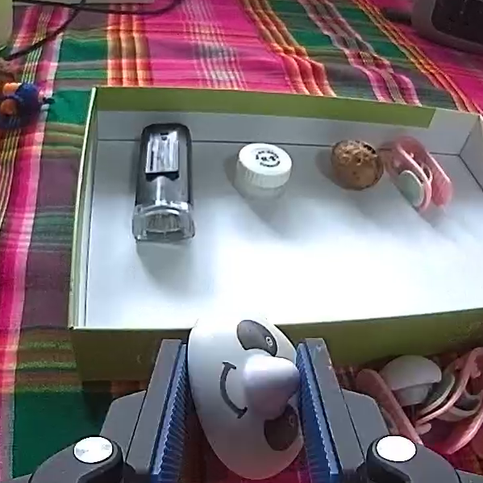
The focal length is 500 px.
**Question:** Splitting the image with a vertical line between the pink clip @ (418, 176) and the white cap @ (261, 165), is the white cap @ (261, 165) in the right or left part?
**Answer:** left

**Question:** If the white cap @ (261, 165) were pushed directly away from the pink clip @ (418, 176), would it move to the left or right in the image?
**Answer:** left

